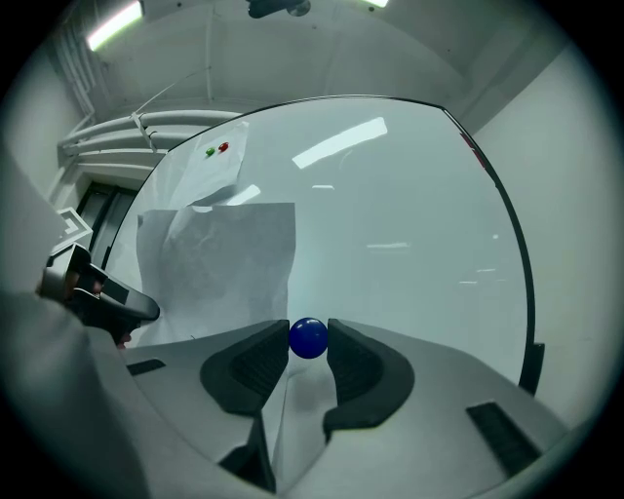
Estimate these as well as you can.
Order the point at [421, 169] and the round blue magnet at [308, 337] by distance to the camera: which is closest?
round blue magnet at [308, 337]
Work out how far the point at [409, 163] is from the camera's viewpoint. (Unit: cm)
17.4
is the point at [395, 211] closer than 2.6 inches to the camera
No.
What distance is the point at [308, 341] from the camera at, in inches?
3.8
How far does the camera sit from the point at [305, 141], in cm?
23.2
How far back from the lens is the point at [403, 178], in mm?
165
